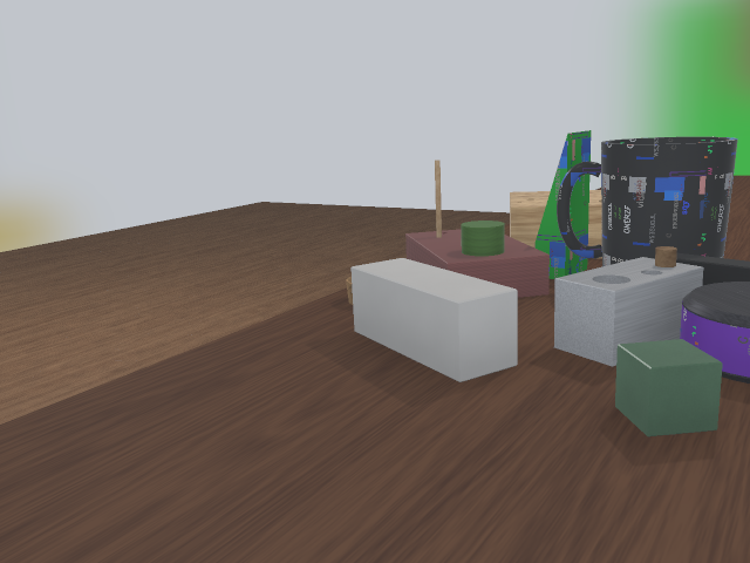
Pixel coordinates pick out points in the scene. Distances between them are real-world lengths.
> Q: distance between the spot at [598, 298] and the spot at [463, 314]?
~8.0 centimetres
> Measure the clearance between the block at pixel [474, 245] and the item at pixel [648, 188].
~2.4 centimetres
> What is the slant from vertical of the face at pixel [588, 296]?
~0°
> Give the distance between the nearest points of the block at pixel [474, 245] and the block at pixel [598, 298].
~8.4 centimetres
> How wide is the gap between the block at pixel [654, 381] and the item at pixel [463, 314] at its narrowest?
~6.8 centimetres
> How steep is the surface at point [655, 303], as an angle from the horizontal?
~90°
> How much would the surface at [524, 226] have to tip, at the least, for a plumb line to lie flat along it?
~0°
